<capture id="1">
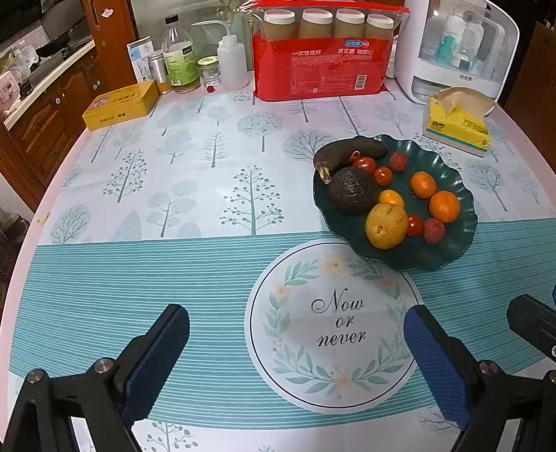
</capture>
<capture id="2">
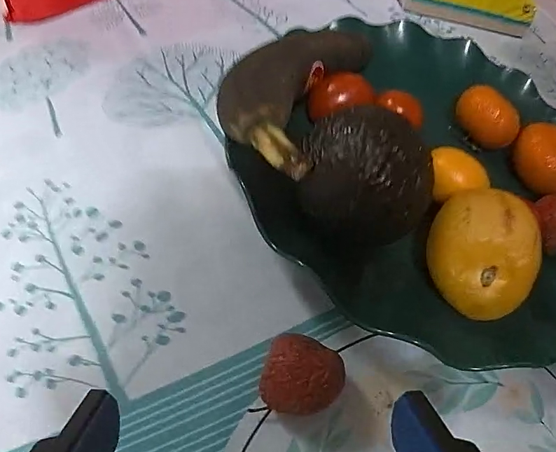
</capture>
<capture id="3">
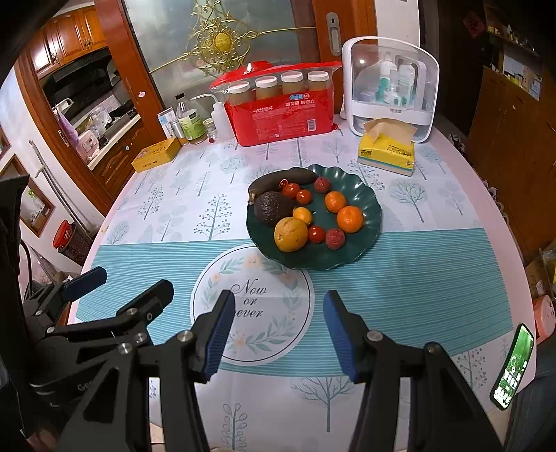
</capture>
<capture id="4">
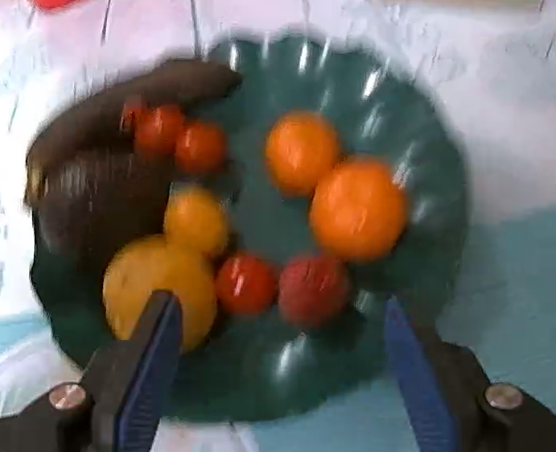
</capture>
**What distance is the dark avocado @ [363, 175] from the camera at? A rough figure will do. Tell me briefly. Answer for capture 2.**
Depth: 6 inches.

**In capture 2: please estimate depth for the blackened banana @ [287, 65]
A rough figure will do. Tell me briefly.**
Looks like 8 inches.

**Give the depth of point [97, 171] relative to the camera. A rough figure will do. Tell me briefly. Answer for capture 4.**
It's roughly 9 inches from the lens.

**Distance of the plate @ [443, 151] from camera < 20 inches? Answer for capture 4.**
Yes.

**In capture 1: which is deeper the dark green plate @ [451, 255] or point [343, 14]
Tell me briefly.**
Point [343, 14] lies farther out.

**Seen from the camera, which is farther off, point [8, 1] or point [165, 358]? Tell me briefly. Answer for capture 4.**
Point [8, 1] sits farther back.

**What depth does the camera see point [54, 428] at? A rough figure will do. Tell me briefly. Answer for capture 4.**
I'd say 3 inches.

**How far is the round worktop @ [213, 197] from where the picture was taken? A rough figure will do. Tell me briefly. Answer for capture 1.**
Its depth is about 15 inches.

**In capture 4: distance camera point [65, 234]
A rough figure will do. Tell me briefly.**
The depth is 9 inches.

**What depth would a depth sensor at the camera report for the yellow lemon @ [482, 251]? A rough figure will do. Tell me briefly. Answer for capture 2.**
6 inches or so.

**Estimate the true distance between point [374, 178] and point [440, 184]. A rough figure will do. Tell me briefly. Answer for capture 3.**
About 7 inches, straight-line.

